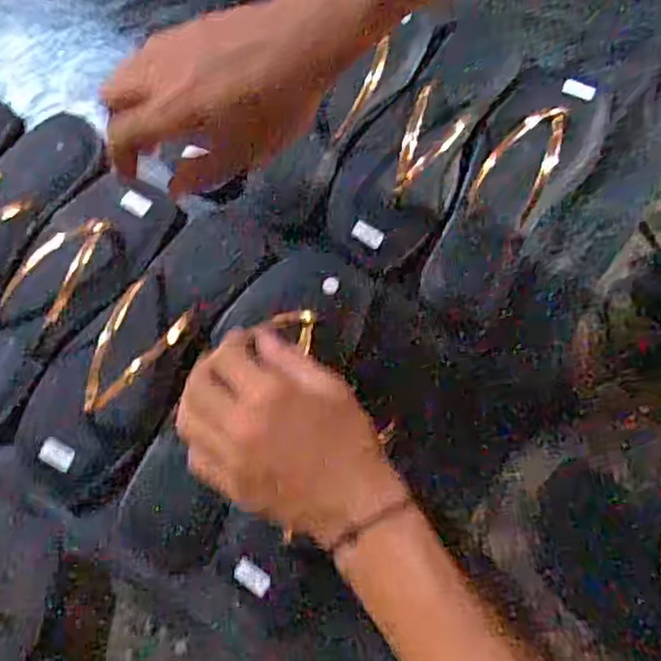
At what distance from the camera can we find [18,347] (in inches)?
21.01

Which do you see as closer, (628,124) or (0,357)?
(0,357)

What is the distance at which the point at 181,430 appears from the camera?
16.22 inches

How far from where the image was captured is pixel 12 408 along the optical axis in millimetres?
527

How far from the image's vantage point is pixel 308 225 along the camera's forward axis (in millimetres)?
574

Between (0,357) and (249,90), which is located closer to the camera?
(0,357)

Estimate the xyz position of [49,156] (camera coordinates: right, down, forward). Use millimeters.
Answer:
(-240, -149, 568)

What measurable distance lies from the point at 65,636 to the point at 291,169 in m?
0.39

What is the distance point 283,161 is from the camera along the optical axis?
0.58m

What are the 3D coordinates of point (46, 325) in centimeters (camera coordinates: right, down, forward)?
(-22.5, -0.4, 53.5)

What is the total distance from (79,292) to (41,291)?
0.098 feet

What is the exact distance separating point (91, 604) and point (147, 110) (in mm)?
403

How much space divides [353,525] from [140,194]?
1.099ft

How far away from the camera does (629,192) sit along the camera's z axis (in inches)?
23.77

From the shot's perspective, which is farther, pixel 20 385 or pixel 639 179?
pixel 639 179

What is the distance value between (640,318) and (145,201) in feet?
1.36

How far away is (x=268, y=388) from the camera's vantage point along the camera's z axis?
0.38 metres

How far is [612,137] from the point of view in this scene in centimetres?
60.6

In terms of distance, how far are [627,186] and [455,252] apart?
6.14 inches

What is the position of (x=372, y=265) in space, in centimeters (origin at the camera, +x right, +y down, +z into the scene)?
(3.4, -5.4, 58.0)

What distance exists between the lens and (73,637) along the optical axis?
496mm
